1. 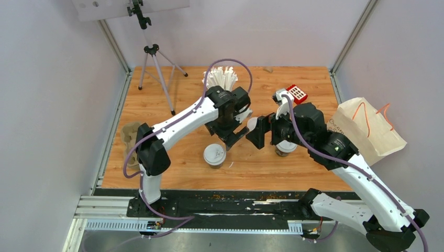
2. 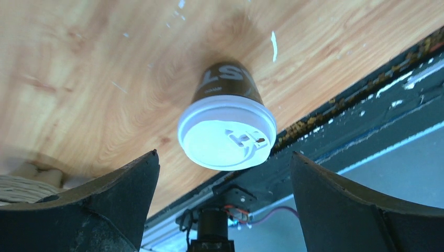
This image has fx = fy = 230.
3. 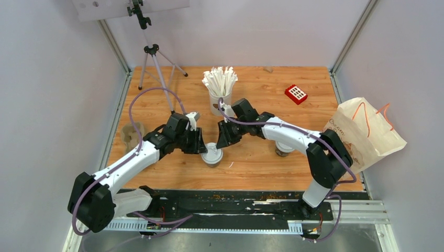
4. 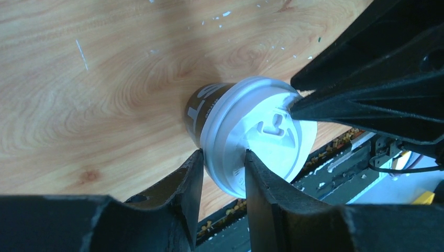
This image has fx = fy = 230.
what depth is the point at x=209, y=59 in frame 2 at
26.1 centimetres
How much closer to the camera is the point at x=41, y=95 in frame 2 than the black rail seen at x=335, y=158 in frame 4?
7.9 centimetres
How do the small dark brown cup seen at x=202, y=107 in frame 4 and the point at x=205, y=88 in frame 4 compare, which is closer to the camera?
the small dark brown cup seen at x=202, y=107 in frame 4
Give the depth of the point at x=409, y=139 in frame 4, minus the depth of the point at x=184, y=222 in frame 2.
-39.9 centimetres
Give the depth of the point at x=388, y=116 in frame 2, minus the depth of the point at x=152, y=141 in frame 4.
10.0 centimetres
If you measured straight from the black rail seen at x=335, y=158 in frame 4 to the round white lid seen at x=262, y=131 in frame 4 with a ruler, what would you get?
28.3 centimetres
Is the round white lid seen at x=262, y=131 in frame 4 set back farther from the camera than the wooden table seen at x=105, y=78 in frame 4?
no
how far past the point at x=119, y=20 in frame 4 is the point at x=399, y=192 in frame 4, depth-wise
34.4 centimetres
